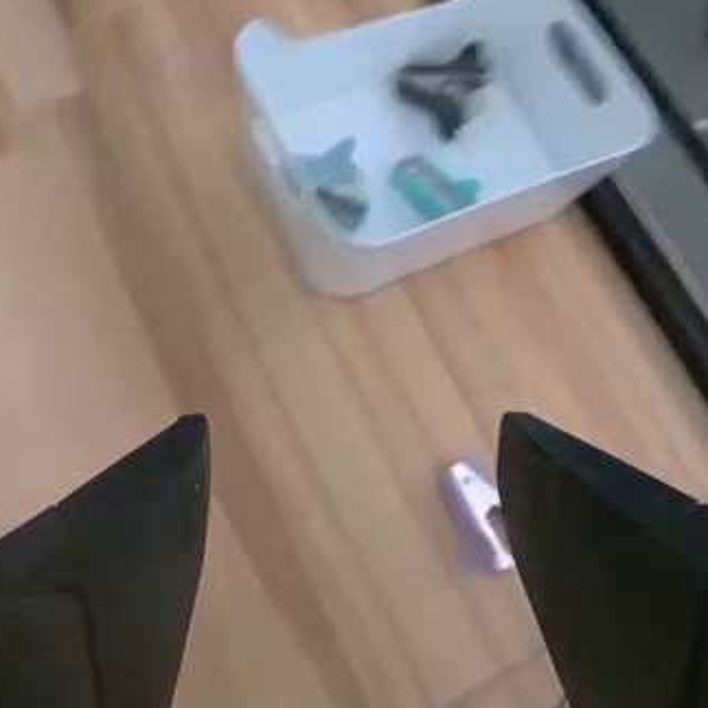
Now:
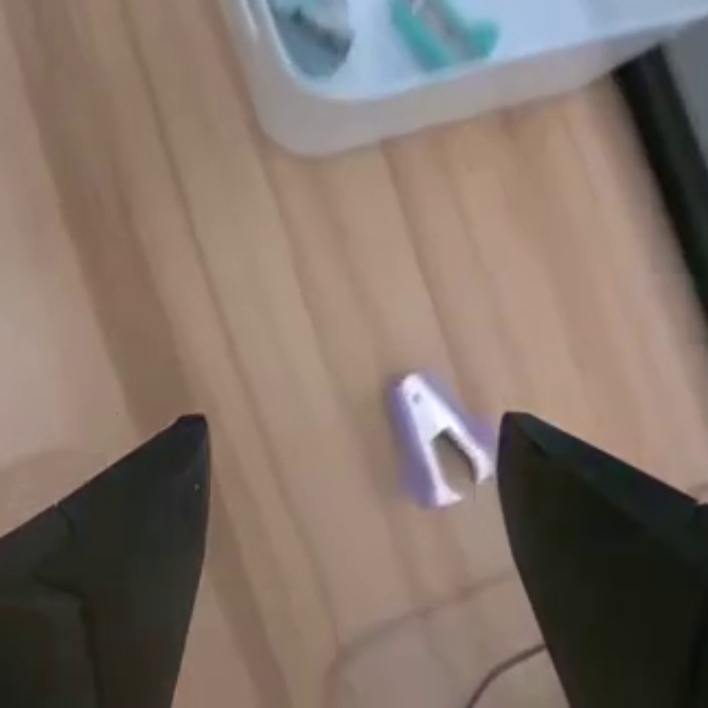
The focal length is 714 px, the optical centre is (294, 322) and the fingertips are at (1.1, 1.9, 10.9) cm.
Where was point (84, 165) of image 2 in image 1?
[170, 328]
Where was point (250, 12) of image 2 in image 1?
[290, 191]
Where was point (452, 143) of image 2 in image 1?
[460, 272]
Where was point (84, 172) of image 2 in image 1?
[171, 333]
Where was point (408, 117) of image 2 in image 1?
[421, 254]
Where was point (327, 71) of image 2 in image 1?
[352, 228]
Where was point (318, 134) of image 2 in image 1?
[353, 278]
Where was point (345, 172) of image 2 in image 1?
[377, 305]
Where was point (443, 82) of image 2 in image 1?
[444, 222]
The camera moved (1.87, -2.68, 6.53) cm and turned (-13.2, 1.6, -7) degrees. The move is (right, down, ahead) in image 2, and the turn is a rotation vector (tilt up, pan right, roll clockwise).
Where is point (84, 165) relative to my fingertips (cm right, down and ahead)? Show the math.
In image 1: (170, 328)
Lens distortion: small
With the camera's turn undone = (170, 328) rotated by (13.2, -1.6, 7) degrees = (156, 144)
Disparity in x = 156 − 84 = 72 px
Pixels from centre = 156 − 294 = -138 px
Depth = (focal length × move right − pixels from centre × move ahead) ÷ disparity = (714 × 1.87 − (-138) × 6.53) ÷ 72 = (1335.18 − (-901.14)) ÷ 72 = 2236.32 ÷ 72 = 31.1 cm
Right of the camera = (x − centre x) × depth ÷ focal length = (84 − 294) × 31.1 ÷ 714 = -9.1 cm
Down from the camera = (y − centre y) × depth ÷ focal length = (165 − 322) × 31.1 ÷ 714 = -6.8 cm
From the fingertips = (right, down, depth) − fingertips = (-9.1, -6.8, 31.1) − (1.1, 1.9, 10.9) = (-10.2, -8.7, 20.2) cm
Between the fingers? no
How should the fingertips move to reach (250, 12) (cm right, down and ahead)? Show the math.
In image 1: (290, 191)
Lens distortion: small
With the camera's turn undone = (290, 191) rotated by (13.2, -1.6, 7) degrees = (297, 10)
Disparity in x = 297 − 250 = 47 px
Pixels from centre = 297 − 294 = 3 px
Depth = (focal length × move right − pixels from centre × move ahead) ÷ disparity = (714 × 1.87 − 3 × 6.53) ÷ 47 = (1335.18 − 19.59) ÷ 47 = 1315.59 ÷ 47 = 28.0 cm
Right of the camera = (x − centre x) × depth ÷ focal length = (250 − 294) × 28.0 ÷ 714 = -1.7 cm
Down from the camera = (y − centre y) × depth ÷ focal length = (12 − 322) × 28.0 ÷ 714 = -12.2 cm
From the fingertips = (right, down, depth) − fingertips = (-1.7, -12.2, 28.0) − (1.1, 1.9, 10.9) = (-2.8, -14.1, 17.1) cm
Between the fingers? no
